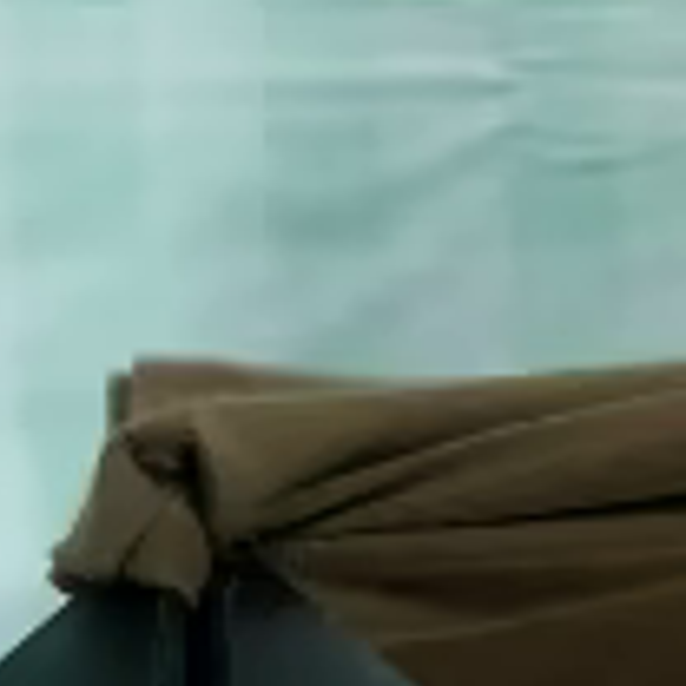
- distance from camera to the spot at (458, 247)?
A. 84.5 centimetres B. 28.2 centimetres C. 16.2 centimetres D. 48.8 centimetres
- D
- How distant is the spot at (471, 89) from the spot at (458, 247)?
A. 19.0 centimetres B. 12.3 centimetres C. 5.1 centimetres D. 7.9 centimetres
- C
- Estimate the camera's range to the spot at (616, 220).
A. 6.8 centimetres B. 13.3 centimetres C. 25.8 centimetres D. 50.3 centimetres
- D
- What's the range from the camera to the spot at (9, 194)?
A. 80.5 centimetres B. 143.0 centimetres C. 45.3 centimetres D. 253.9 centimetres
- C
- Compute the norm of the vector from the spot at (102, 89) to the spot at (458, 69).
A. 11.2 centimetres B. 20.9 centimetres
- A
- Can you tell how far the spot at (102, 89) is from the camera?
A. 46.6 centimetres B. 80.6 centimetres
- A
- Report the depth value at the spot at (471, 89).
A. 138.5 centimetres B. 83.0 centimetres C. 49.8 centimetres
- C
